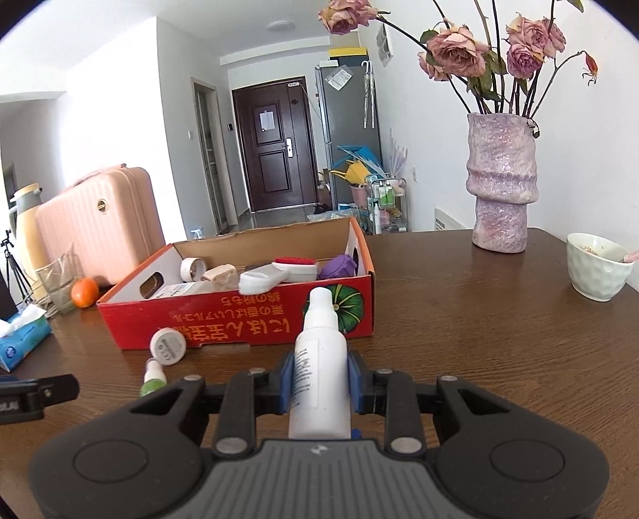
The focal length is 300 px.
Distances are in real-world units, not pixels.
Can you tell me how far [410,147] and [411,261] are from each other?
1.578 meters

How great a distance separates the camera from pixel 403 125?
5.766 feet

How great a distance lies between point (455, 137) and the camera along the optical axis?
1.008 m

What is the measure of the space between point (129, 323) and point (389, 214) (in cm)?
188.0

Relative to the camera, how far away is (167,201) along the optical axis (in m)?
2.551

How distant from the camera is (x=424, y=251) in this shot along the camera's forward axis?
499 mm

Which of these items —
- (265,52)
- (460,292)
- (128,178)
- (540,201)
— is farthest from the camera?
(265,52)

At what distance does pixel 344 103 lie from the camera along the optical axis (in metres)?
2.531

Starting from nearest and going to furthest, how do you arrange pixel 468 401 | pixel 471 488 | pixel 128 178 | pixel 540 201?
1. pixel 471 488
2. pixel 468 401
3. pixel 128 178
4. pixel 540 201

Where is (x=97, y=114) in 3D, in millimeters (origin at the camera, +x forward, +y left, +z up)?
(2048, 2349, 1835)

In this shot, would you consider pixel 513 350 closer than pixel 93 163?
Yes

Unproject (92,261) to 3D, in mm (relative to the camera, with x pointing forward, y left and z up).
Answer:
(493, 482, 59)

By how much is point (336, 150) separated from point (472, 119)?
252.8 cm

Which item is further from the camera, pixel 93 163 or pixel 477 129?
pixel 93 163

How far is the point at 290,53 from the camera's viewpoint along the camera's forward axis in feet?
11.410

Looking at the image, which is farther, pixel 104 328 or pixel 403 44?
pixel 403 44

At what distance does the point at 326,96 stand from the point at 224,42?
2008 millimetres

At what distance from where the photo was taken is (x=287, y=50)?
334.5 centimetres

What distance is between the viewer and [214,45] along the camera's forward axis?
2.859 meters

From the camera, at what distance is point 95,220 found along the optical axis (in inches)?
17.81

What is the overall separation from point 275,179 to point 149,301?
466.9cm

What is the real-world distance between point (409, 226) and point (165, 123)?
2.396 meters

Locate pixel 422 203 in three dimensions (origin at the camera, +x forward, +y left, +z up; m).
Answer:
(1.643, -0.604, 0.507)
